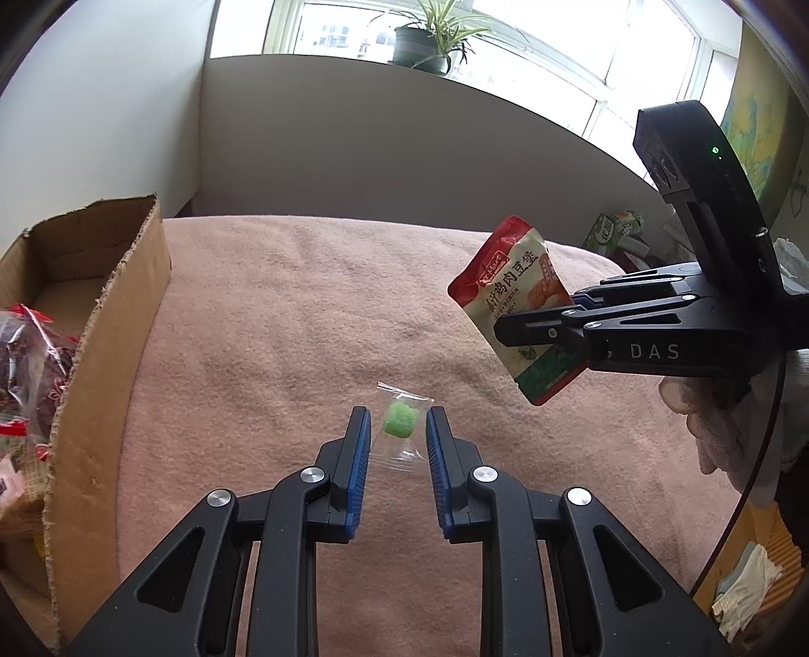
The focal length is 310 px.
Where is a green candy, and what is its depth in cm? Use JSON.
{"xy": [400, 420], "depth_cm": 12.0}
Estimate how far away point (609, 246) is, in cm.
75.5
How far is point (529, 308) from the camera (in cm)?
16.1
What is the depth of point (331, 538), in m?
0.07
